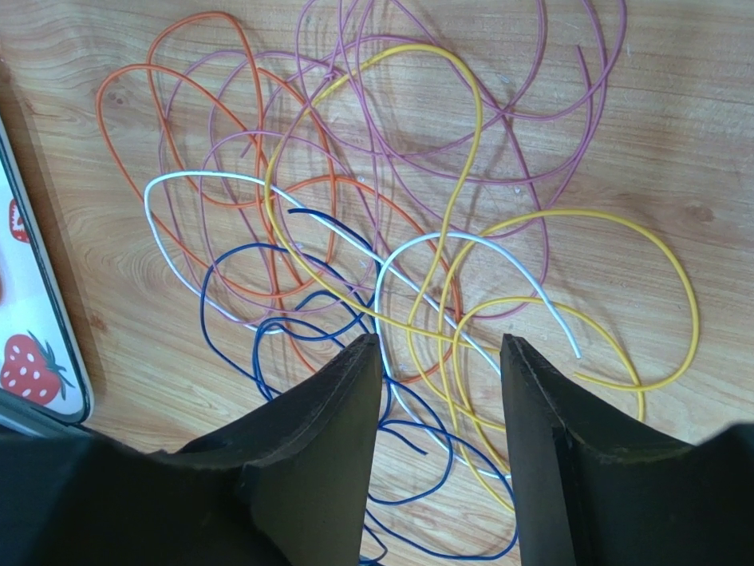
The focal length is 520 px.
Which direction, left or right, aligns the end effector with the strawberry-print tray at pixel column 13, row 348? left
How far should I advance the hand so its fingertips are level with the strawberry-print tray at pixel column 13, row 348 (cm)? 13.9
